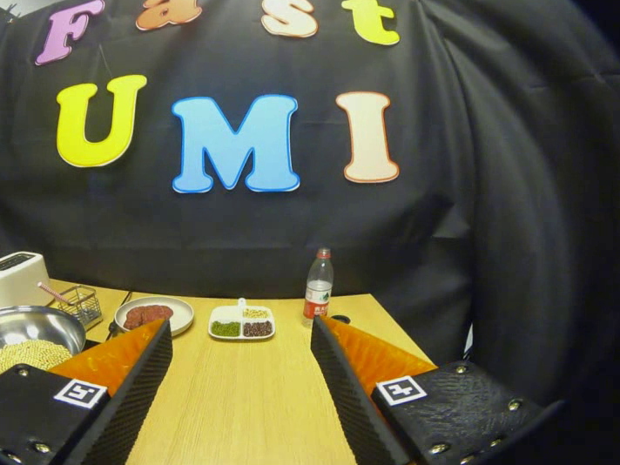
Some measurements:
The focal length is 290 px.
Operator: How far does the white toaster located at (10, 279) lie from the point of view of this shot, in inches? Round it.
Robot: 14
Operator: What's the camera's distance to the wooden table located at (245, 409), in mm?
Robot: 383
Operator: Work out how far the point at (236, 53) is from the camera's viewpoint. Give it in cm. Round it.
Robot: 64
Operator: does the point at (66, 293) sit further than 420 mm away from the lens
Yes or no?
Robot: Yes.
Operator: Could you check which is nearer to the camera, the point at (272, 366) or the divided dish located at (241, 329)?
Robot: point at (272, 366)
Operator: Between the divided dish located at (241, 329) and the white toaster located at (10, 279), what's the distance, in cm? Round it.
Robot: 60
